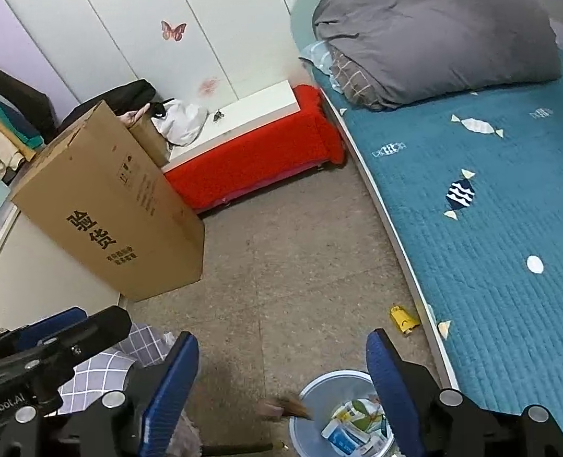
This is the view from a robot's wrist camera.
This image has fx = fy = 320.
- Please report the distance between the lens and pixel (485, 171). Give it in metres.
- Around 0.67 metres.
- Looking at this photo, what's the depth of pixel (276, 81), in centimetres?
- 151 centimetres or so.
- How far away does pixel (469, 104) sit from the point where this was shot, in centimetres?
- Estimated at 85 centimetres.
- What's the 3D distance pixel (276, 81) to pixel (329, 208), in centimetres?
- roughly 71 centimetres
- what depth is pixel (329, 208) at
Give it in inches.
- Roughly 55 inches.
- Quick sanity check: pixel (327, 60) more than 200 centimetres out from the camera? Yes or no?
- No
